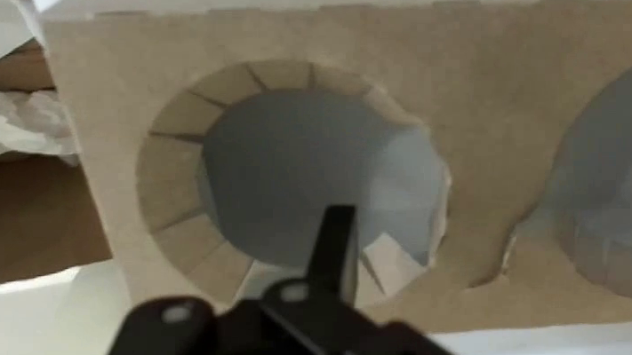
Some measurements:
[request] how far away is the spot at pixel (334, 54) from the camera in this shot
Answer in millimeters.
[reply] About 153 millimeters
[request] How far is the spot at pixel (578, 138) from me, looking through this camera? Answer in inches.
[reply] About 6.5 inches
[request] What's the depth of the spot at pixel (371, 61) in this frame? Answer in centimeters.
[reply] About 15.3 centimeters
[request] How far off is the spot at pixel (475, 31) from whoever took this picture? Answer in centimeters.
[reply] About 14.8 centimeters
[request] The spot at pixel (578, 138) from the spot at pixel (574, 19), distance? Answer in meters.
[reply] About 0.035 meters
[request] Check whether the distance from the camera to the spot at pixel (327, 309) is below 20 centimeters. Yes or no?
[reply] Yes
